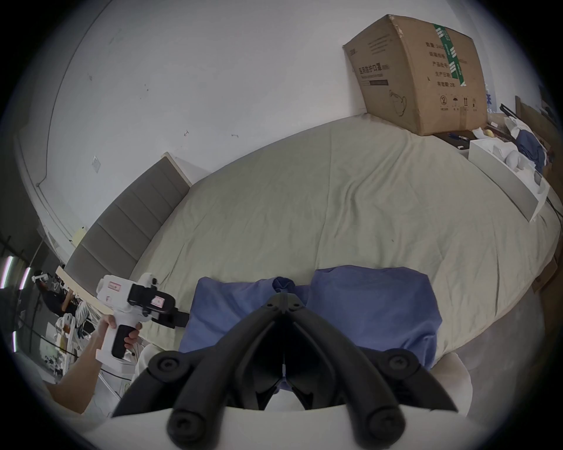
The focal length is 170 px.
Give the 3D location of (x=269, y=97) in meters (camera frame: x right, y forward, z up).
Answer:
(-0.075, 0.867, 0.819)

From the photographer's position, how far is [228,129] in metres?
1.019

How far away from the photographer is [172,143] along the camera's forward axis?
41.97 inches

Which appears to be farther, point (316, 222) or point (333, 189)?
point (333, 189)

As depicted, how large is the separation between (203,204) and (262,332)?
79.7cm

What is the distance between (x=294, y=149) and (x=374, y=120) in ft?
1.590

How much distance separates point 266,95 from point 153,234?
1144mm

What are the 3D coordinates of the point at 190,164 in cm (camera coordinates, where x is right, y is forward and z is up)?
(-76.0, 120.1, 51.0)

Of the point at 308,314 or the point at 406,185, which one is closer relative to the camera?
the point at 308,314

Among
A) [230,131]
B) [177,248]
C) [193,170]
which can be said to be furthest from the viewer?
[193,170]

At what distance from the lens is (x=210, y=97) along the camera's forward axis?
844 mm

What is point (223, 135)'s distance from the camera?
104.4 centimetres

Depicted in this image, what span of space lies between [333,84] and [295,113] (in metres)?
0.326

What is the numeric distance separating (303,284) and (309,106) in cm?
108.3

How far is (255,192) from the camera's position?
0.584 m

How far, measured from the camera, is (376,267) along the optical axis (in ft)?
0.747

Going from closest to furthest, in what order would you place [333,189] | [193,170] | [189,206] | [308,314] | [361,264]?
[308,314] → [361,264] → [333,189] → [189,206] → [193,170]

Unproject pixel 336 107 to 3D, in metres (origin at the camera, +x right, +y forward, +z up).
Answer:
(0.362, 0.881, 0.773)

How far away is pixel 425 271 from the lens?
0.600ft

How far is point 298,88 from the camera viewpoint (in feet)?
2.679

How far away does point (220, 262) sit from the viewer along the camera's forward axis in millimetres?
393

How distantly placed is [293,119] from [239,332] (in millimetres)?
1175

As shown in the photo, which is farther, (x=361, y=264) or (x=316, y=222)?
(x=316, y=222)
